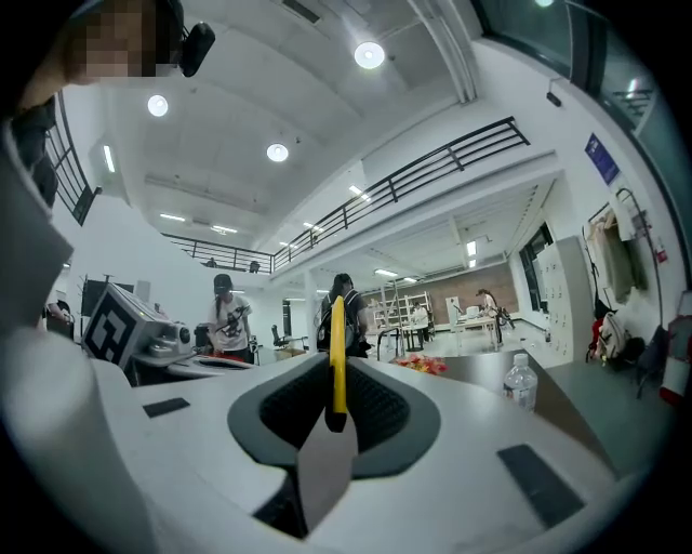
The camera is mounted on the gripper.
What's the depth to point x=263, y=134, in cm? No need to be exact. approximately 331 cm
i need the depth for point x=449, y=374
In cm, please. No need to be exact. approximately 58 cm
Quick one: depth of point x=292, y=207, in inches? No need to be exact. approximately 209 in
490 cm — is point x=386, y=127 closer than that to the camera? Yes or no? yes
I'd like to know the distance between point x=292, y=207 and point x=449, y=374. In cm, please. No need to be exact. approximately 592 cm
